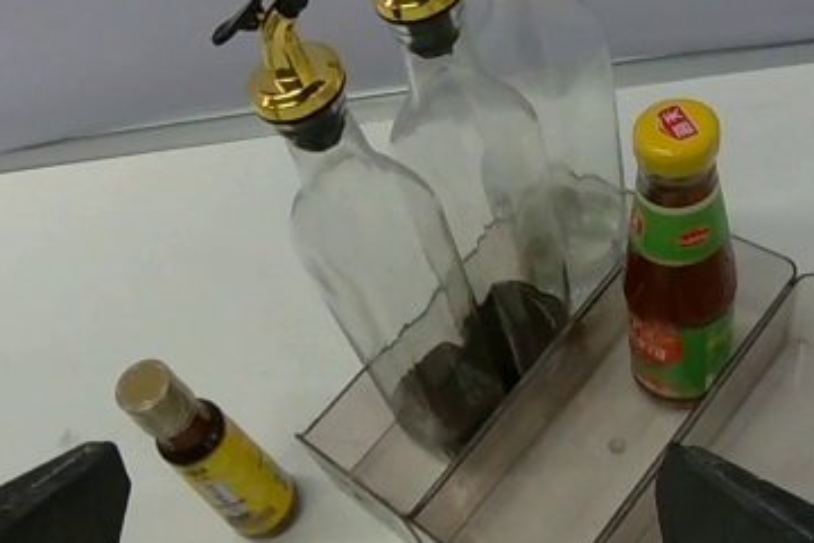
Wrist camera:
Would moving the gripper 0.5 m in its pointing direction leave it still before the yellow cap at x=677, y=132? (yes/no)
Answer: No
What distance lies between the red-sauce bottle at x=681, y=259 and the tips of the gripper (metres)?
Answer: 0.269 m
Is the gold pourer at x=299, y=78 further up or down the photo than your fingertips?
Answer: Up
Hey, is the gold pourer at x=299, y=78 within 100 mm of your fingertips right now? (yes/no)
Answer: No
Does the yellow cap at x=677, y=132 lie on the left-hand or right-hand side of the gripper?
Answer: Right
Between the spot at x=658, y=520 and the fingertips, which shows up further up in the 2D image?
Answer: The fingertips
